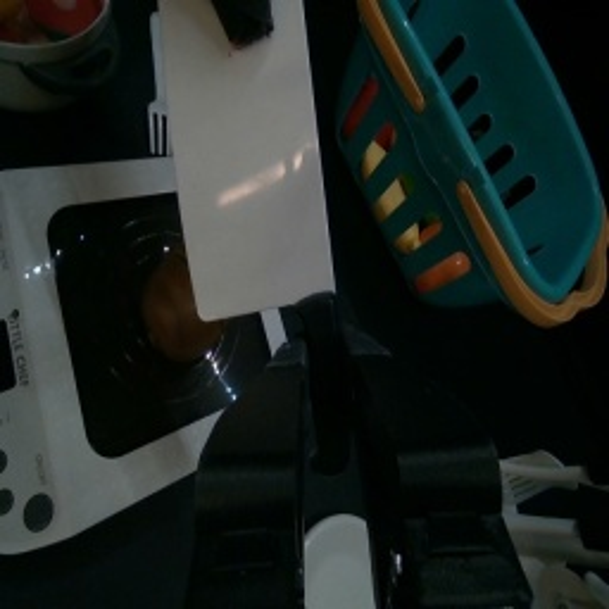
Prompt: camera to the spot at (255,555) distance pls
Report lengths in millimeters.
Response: Maybe 68mm.

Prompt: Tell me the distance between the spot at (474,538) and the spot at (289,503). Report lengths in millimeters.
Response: approx 35mm

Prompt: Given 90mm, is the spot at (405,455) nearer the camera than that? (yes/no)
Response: Yes

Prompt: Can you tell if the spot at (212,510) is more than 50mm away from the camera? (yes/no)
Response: Yes

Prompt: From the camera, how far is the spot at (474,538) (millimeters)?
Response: It's about 69mm away.

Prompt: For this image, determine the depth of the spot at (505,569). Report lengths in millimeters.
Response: It's about 65mm away.

